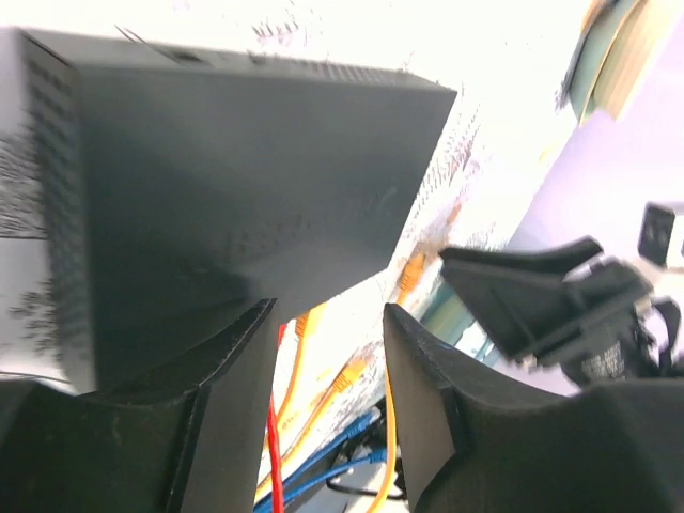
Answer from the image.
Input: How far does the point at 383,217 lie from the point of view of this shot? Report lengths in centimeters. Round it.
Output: 19 centimeters
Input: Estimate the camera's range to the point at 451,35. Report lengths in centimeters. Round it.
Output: 20 centimeters
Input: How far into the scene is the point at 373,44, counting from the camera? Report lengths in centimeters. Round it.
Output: 16 centimeters
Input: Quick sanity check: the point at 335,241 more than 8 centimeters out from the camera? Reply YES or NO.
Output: YES
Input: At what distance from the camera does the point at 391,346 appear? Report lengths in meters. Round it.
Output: 0.13 meters
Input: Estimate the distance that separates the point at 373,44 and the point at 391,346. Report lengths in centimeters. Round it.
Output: 12 centimeters
